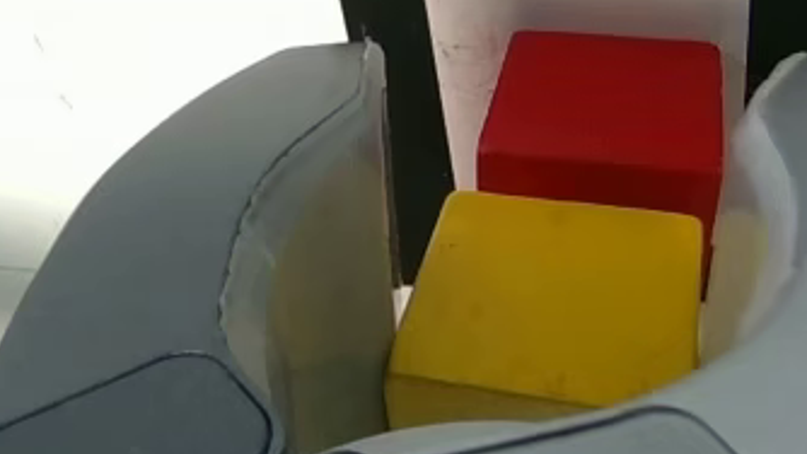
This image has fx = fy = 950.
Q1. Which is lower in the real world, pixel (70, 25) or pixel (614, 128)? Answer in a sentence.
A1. It's pixel (70, 25).

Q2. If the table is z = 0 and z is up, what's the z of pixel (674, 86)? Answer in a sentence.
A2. It's 0.017 m up.

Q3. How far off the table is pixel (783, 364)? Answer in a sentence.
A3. It's 0.116 m up.

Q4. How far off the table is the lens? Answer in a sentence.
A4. The camera is at 0.165 m.

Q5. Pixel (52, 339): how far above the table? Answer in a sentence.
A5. It's 0.121 m up.

